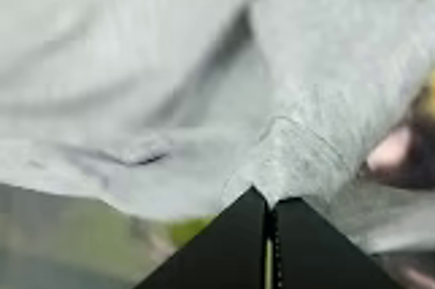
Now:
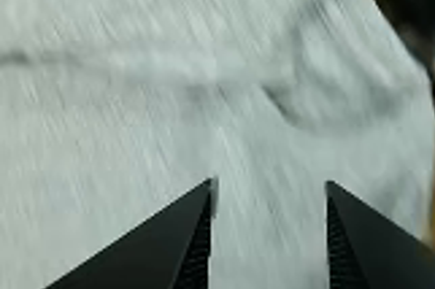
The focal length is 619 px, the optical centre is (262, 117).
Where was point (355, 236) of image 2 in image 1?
on the gripper
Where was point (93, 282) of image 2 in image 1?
on the gripper
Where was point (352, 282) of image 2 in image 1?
on the gripper
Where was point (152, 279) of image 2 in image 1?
on the gripper
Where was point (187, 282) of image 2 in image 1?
on the gripper
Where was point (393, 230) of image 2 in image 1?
on the gripper
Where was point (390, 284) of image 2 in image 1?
on the gripper
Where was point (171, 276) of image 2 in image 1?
on the gripper
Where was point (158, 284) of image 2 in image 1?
on the gripper
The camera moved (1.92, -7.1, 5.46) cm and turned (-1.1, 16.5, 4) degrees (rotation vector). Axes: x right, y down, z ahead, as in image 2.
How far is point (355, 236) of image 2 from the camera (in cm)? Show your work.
Same point in image 1: it moves with the camera, so can't triangulate
Estimated depth ≈ 15.6 cm
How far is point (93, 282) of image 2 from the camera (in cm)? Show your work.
Same point in image 1: it moves with the camera, so can't triangulate
Estimated depth ≈ 12.8 cm
